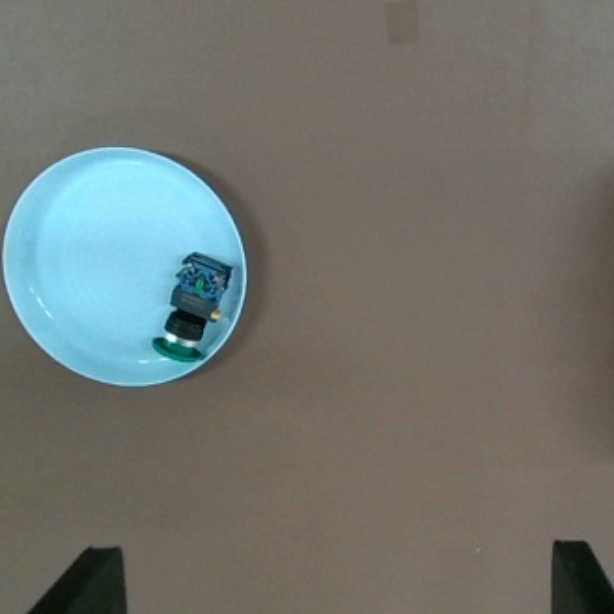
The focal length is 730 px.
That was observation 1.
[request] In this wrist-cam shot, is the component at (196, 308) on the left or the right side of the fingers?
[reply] left
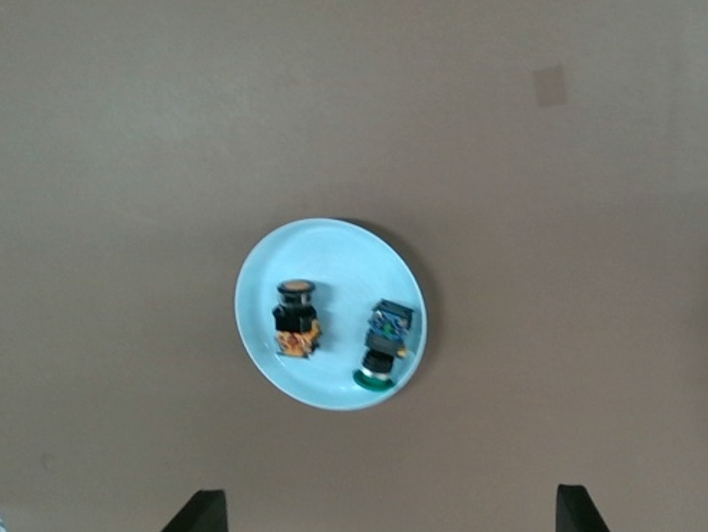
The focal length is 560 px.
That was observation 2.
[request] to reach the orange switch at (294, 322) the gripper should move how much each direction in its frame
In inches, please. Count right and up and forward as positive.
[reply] (-4.5, 0.1, 13.4)
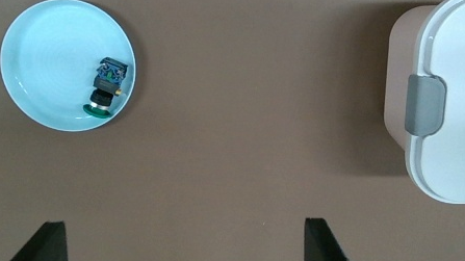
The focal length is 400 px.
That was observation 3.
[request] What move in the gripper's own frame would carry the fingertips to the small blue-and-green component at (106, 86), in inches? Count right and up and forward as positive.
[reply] (-5.3, 0.5, 14.9)
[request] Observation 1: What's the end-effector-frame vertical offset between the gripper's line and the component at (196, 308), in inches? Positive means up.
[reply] 0.4
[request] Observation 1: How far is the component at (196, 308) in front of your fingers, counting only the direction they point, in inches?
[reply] 14.9
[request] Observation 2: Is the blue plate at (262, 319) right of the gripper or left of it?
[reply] left
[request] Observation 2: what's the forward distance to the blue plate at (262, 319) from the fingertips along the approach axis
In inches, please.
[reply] 14.9
